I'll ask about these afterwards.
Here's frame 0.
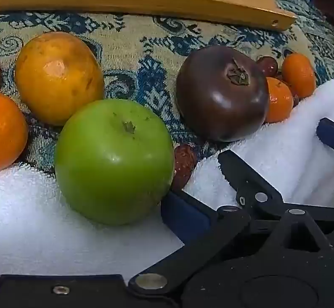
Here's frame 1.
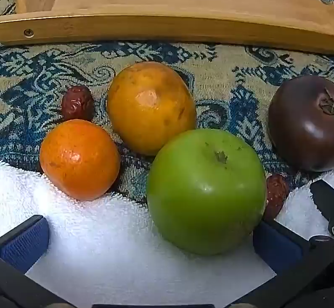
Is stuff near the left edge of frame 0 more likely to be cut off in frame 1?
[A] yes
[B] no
[B]

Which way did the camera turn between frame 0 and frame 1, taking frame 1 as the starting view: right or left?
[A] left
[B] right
[B]

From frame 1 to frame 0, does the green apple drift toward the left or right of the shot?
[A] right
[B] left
[B]

